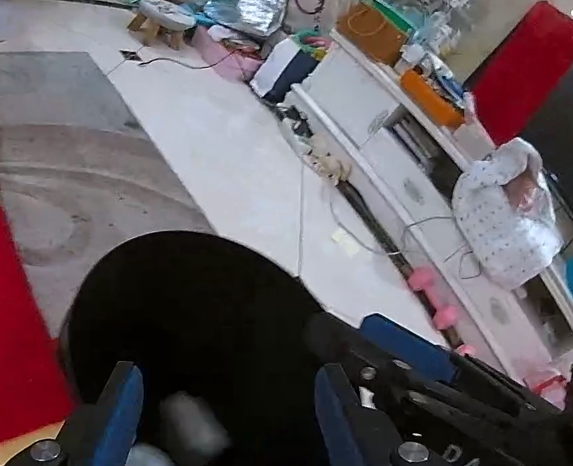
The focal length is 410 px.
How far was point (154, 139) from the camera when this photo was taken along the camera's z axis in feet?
3.73

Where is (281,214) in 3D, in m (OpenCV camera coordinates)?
(-0.016, -0.055, 1.257)

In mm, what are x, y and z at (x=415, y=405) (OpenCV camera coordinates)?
(42, 52, 116)

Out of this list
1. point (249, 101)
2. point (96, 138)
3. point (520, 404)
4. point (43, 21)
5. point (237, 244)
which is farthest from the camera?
point (249, 101)

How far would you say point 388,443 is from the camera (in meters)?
0.08

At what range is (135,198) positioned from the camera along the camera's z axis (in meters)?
0.93

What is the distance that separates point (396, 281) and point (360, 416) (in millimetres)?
1385

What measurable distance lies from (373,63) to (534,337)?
1.14m

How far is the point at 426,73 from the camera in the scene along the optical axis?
1440 mm

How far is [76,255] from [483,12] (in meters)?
1.85

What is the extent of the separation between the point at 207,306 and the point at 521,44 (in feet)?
5.83

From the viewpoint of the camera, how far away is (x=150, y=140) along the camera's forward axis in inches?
44.11

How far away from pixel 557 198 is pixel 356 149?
898 mm

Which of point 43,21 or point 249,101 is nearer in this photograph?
point 43,21

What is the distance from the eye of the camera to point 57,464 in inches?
2.42

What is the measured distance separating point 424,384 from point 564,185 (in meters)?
1.74

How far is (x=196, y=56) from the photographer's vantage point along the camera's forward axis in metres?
1.72

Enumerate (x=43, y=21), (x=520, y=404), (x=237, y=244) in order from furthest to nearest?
(x=43, y=21), (x=237, y=244), (x=520, y=404)

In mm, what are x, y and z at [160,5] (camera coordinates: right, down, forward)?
(-504, -1002, 1535)

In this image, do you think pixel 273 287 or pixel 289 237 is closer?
pixel 273 287

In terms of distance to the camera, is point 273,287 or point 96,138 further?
point 96,138

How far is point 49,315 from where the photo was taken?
624 millimetres

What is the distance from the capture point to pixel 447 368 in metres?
0.19
